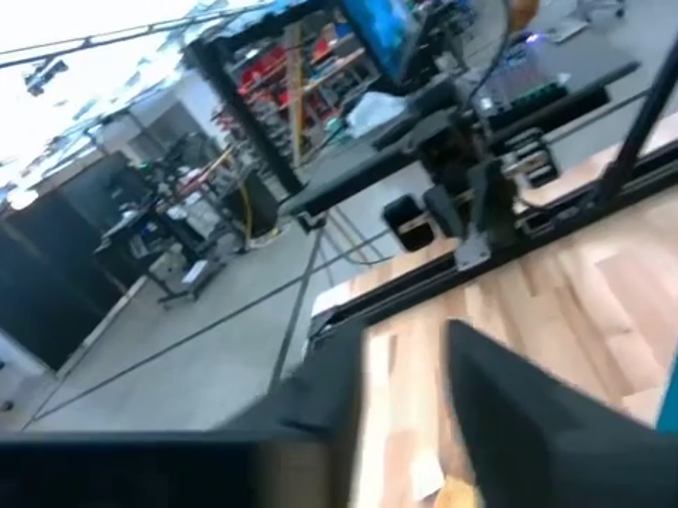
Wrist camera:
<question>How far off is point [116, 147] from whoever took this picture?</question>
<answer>Approx. 4456 millimetres</answer>
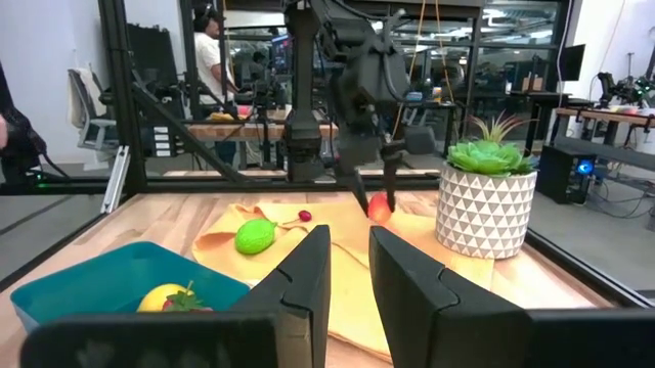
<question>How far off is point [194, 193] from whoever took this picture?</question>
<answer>Approx. 745 millimetres</answer>
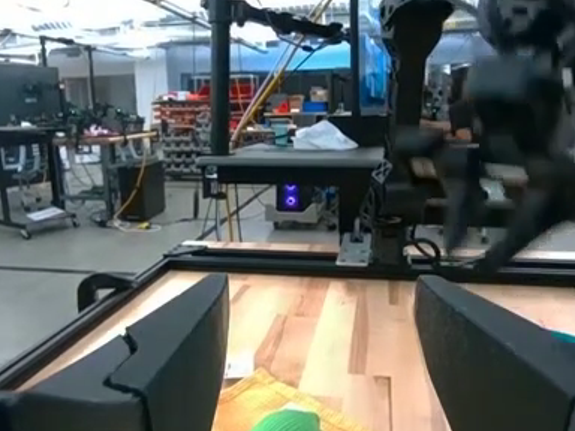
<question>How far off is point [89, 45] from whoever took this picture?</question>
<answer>Approx. 5038 millimetres</answer>
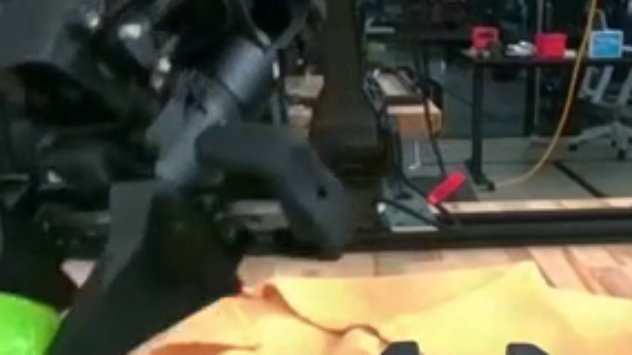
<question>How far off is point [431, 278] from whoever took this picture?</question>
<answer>Approx. 626 millimetres</answer>
